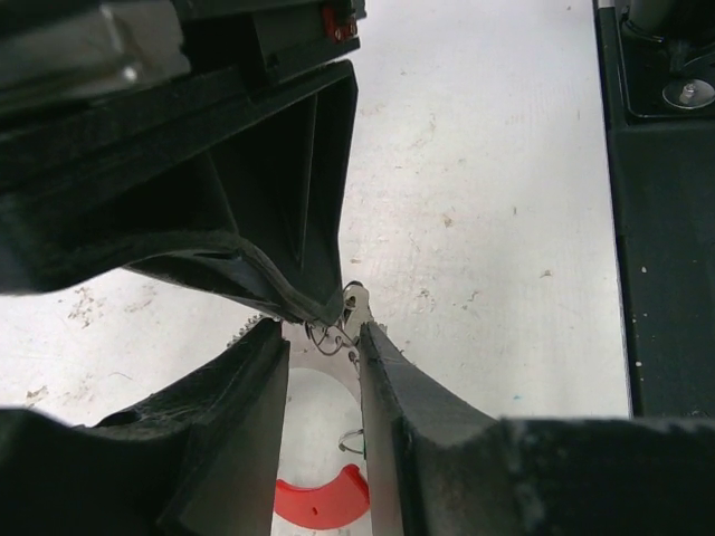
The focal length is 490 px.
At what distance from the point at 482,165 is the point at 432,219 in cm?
5.7

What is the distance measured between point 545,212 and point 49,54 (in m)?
0.305

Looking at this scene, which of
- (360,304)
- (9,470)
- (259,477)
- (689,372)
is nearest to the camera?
(9,470)

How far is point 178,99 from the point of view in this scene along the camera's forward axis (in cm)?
6.7

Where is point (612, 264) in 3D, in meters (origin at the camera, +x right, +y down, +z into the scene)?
(0.146, -0.002, 0.282)

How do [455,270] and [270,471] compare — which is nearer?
[270,471]

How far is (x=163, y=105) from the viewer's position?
64 millimetres

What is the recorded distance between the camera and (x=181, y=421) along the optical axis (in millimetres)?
70

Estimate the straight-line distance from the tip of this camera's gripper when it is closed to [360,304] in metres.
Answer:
0.028

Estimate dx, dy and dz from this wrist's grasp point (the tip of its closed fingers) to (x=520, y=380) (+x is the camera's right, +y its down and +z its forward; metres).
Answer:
(0.097, 0.040, 0.107)

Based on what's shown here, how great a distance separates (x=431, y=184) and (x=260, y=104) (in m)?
0.266

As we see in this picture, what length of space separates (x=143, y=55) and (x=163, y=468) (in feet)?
0.138

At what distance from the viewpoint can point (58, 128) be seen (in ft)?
0.162

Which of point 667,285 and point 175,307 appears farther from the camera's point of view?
point 175,307

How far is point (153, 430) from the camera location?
6.2 centimetres

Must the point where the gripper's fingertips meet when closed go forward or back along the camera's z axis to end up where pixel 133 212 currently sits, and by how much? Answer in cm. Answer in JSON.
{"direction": "back", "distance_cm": 8.0}

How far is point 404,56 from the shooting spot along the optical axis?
430mm

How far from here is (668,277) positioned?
10.68 inches

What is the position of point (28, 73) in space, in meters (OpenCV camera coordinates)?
(-0.032, -0.019, 0.045)

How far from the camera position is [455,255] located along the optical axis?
306mm

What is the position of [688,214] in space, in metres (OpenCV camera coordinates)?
(0.193, -0.031, 0.289)

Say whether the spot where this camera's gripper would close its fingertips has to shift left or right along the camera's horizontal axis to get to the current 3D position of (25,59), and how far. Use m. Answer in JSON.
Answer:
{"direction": "left", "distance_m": 0.020}

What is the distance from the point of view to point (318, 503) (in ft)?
0.750

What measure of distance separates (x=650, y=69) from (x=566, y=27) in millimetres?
87

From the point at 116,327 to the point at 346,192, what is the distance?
0.187 metres

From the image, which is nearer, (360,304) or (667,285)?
(360,304)

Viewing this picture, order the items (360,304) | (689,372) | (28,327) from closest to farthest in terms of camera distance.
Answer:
(360,304) < (689,372) < (28,327)
